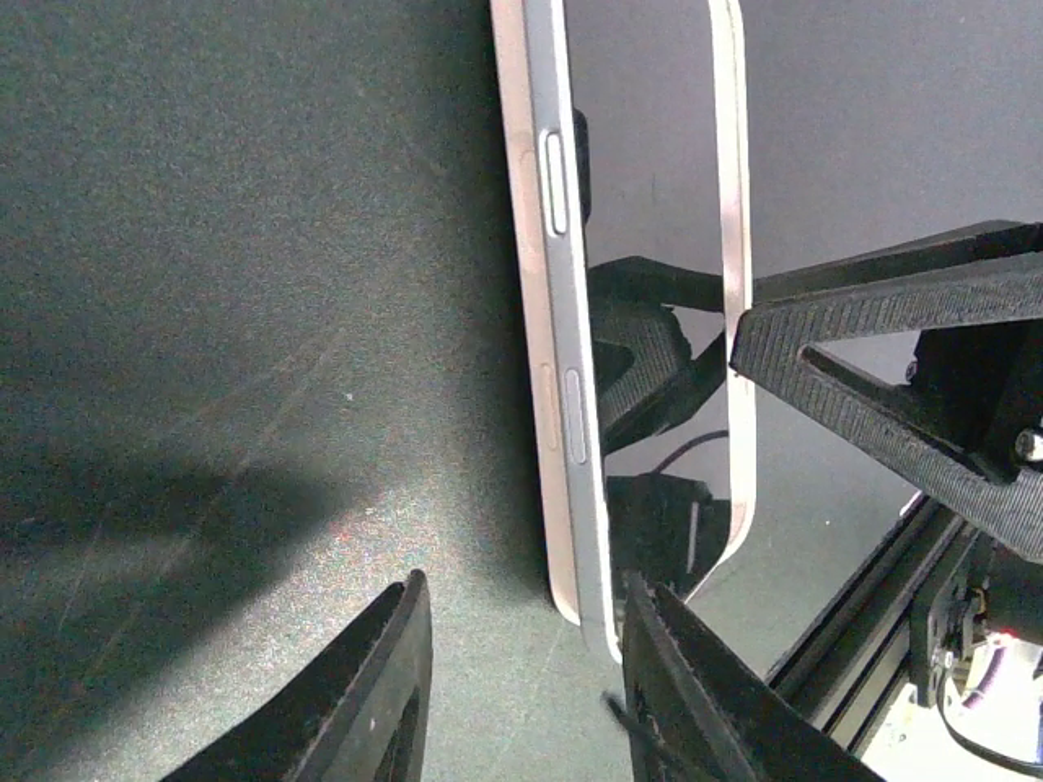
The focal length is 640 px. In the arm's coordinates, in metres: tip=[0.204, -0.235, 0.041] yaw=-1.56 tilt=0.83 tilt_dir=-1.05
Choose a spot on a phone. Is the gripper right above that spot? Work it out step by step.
Phone: at (621, 98)
Where the gripper would land: (406, 562)
Error right in the picture: about 0.055 m
Error up in the picture: about 0.097 m
Picture right, in the arm's axes = (cos(yaw), sin(yaw)) = (cos(-1.56), sin(-1.56)) = (0.011, -1.000)
Picture up, in the arm's axes = (-sin(yaw), cos(yaw)) = (1.000, 0.011)
Move = error right * picture right + error up * picture up = 0.055 * (0.011, -1.000) + 0.097 * (1.000, 0.011) = (0.098, -0.054) m
New position = tip + move = (0.204, -0.235) + (0.098, -0.054) = (0.302, -0.289) m
Distance to move = sqrt(0.098^2 + (-0.054)^2) = 0.112 m
Lined up (within 0.02 m)? 0.112 >= 0.02, so no
